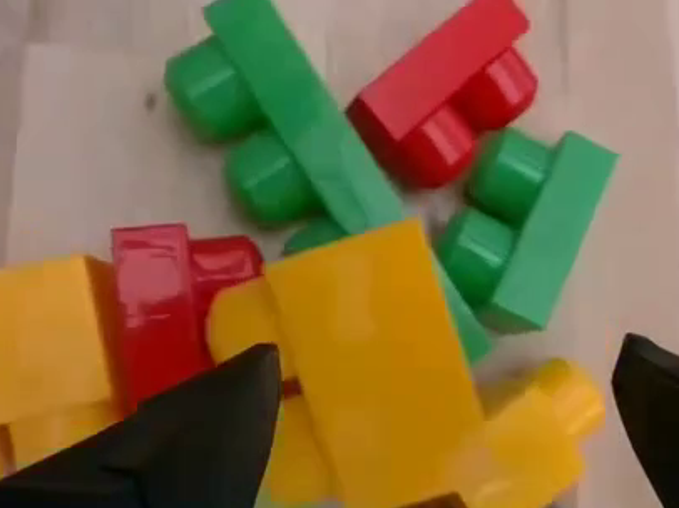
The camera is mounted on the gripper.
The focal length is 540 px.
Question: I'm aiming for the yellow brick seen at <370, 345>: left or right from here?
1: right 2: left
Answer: 2: left

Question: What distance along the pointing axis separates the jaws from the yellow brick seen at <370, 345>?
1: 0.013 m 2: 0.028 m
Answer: 1: 0.013 m

